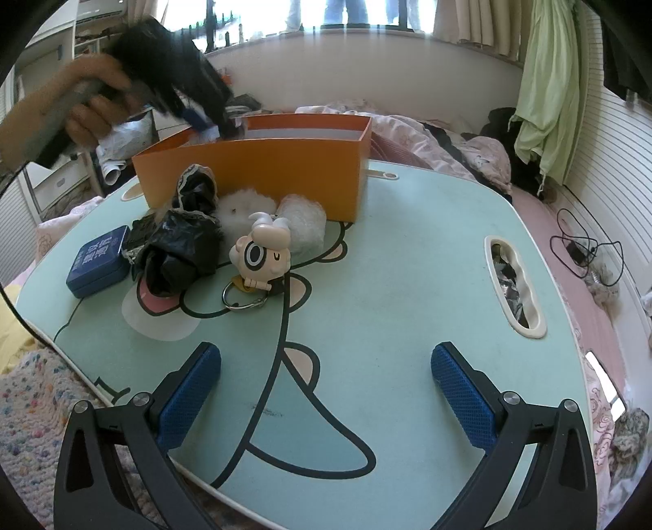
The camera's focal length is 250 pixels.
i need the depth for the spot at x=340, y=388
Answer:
Estimated at 0.104m.
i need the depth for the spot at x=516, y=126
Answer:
Estimated at 0.655m.
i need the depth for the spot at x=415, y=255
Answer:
Estimated at 0.168m.
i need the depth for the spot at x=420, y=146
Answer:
Estimated at 0.511m.
